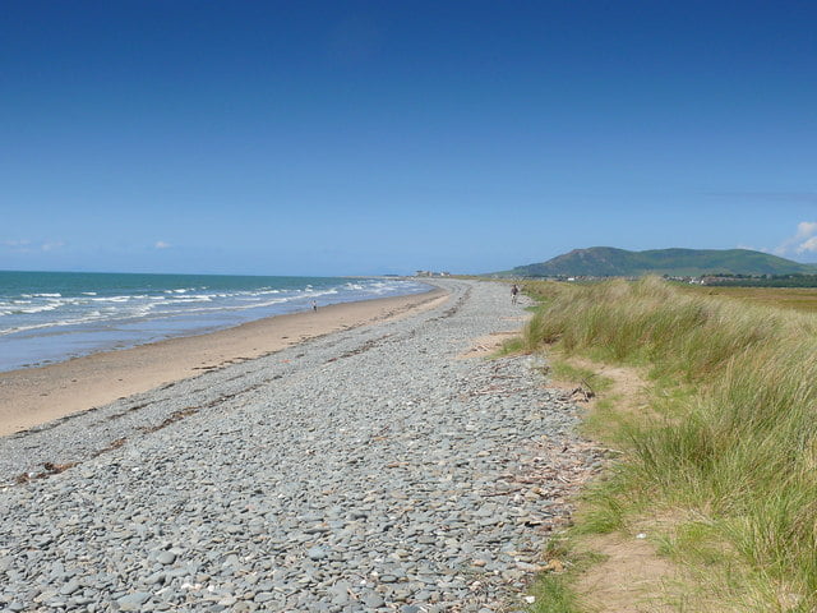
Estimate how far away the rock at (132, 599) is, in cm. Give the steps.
Endpoints: (118, 606), (151, 595)
Actual span ≈ 28.5 cm
Span in pixels = sqrt((151 - 118)^2 + (606 - 595)^2) = 35 px
Focal length ≈ 600 px
Depth = focal length * actual span / span in pixels = 600 * 28.5 / 35 = 488.6 cm
